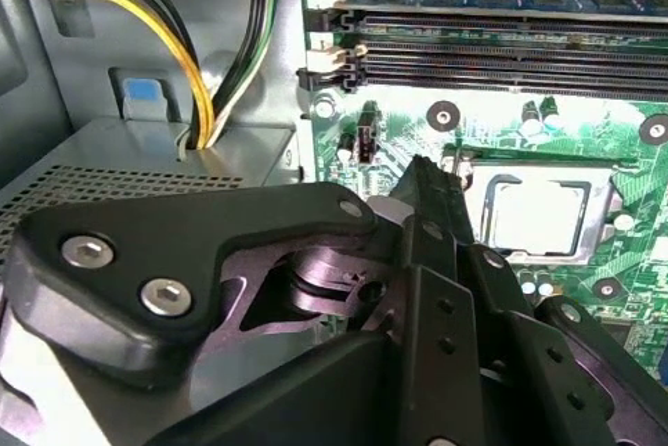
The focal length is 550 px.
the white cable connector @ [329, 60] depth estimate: 17.4 centimetres
